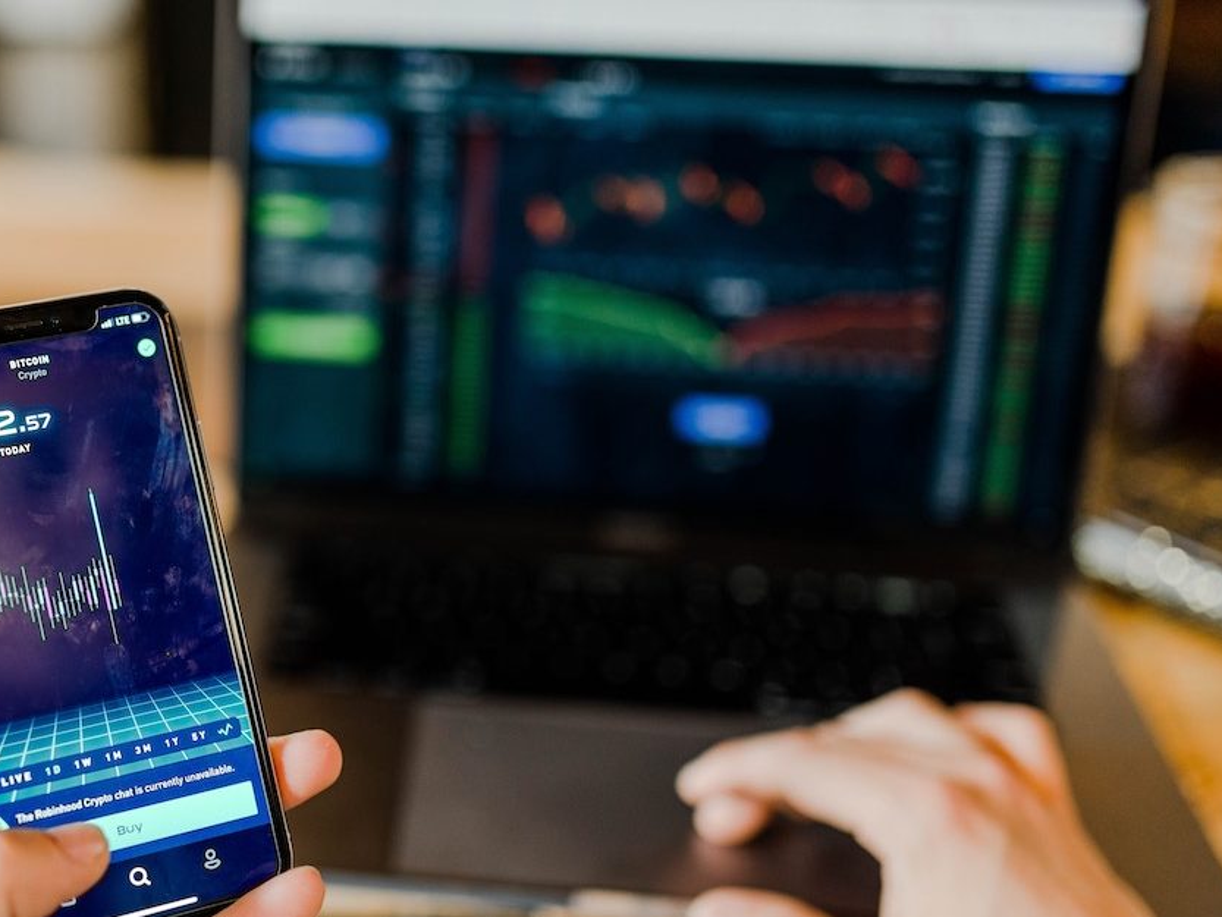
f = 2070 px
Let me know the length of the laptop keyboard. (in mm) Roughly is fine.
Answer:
About 270 mm
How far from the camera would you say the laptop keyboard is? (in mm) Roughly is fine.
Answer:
About 761 mm
